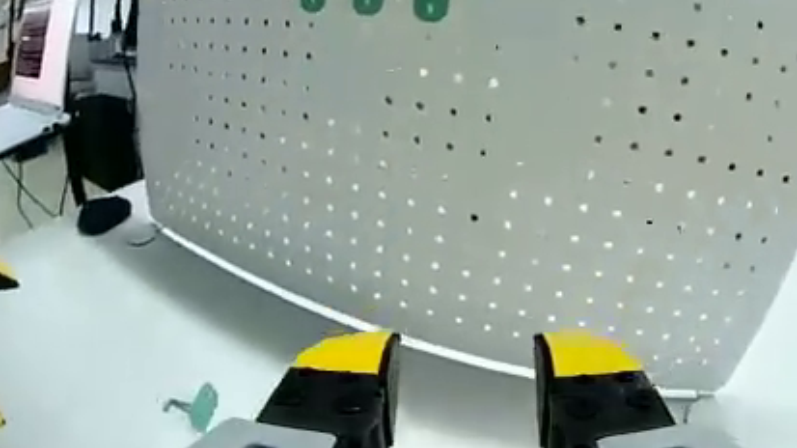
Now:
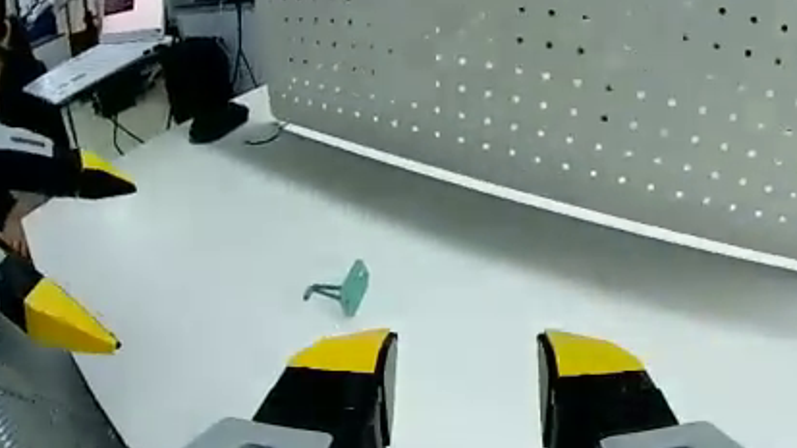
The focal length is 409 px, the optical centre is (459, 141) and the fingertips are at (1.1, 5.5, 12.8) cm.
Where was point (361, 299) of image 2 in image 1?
[210, 418]
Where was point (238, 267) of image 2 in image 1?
[108, 373]
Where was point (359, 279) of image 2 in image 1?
[208, 400]
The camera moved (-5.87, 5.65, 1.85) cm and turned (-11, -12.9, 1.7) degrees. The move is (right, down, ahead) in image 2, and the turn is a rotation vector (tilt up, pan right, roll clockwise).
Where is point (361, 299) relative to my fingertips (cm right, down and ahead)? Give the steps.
Match in image 1: (210, 418)
Lens distortion: too large to triangulate
Depth ~ 27.2 cm
Right of the camera ~ -7.0 cm
Down from the camera ~ 11.3 cm
Offset = (right, down, depth) - fingertips = (-7.0, 11.3, 27.2) - (1.1, 5.5, 12.8) = (-8.1, 5.8, 14.4) cm
Would closing now pinch that exact spot? no
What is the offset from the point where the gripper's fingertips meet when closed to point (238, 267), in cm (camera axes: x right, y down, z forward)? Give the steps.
Match in image 1: (108, 373)
Lens distortion: too large to triangulate
Depth ~ 29.0 cm
Right of the camera ~ -18.2 cm
Down from the camera ~ 10.4 cm
Offset = (right, down, depth) - fingertips = (-18.2, 10.4, 29.0) - (1.1, 5.5, 12.8) = (-19.3, 4.9, 16.2) cm
Would closing now pinch that exact spot? no
